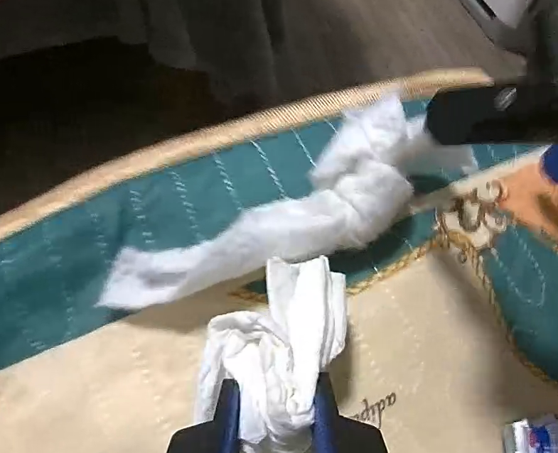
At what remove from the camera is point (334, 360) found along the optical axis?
147mm

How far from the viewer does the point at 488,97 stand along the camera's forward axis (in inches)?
4.23

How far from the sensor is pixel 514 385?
0.147 metres

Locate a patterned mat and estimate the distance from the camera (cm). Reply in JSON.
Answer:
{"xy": [421, 384], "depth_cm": 14.5}

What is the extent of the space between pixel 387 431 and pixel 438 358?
0.113 feet

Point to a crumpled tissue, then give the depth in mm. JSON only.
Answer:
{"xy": [286, 341], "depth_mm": 131}

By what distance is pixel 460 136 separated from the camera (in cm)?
12.1

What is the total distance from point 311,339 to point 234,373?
0.085 feet

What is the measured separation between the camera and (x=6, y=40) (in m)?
0.314

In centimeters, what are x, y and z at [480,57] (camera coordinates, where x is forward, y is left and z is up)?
(68.1, -35.3, 31.2)

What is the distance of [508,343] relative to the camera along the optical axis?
156mm

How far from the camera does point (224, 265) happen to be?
14.2 cm

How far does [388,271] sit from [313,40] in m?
0.545

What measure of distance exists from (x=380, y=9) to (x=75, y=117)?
0.544 m

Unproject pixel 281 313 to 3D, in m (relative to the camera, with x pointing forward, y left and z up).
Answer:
(0.133, -0.001, -0.027)

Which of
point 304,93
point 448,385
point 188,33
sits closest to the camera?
point 448,385

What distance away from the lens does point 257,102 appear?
503mm

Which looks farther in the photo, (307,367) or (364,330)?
(364,330)

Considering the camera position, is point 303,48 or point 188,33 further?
point 303,48
